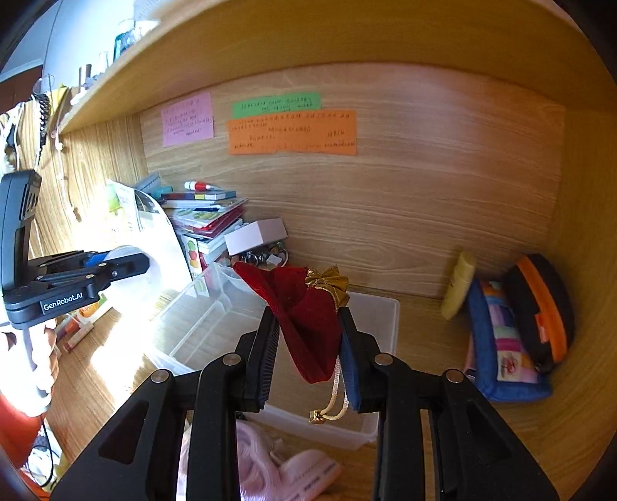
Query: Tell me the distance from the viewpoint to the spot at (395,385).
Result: 6.1 cm.
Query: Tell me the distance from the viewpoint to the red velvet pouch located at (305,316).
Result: 10.3 cm.
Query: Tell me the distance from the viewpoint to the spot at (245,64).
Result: 21.4 cm.
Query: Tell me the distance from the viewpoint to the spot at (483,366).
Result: 17.8 cm.
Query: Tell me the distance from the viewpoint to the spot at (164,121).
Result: 36.4 cm.
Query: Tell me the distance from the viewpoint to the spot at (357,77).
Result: 23.3 cm.
